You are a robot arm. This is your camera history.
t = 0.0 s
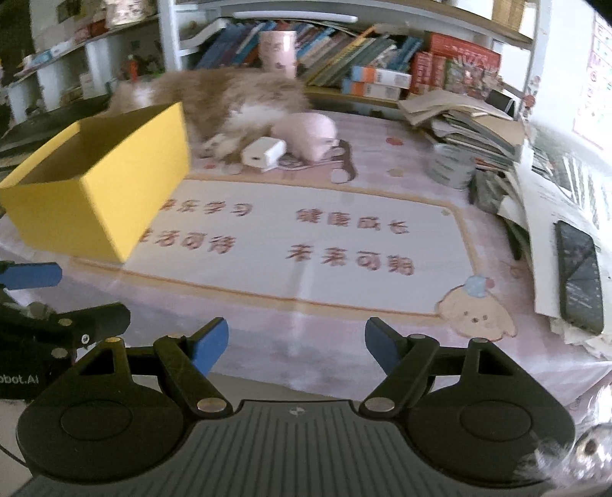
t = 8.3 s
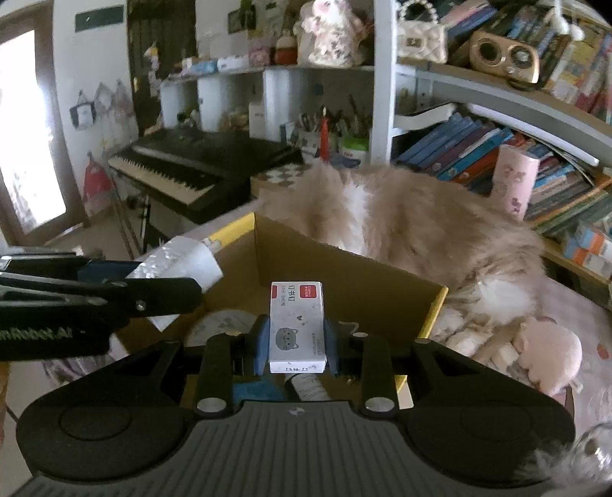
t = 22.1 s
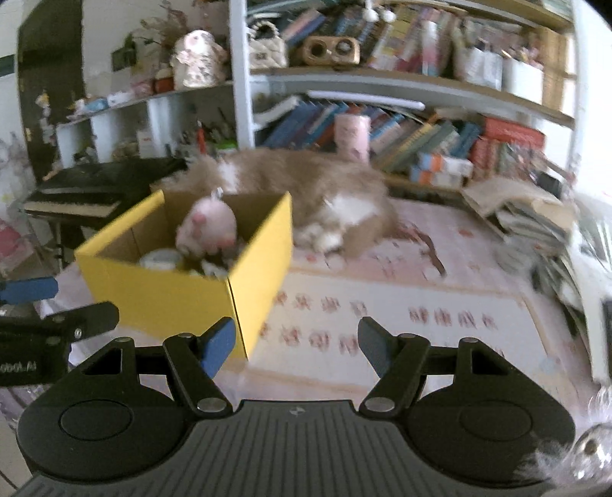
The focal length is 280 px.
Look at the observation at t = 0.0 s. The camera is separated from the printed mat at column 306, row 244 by 318 millimeters.
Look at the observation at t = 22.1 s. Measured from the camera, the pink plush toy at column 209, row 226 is 403 millimeters away.
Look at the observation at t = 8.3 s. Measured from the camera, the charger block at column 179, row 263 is 144 millimeters away.
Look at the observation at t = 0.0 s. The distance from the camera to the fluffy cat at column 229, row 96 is 464 millimeters.
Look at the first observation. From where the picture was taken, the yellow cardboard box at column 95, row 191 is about 227 millimeters away.
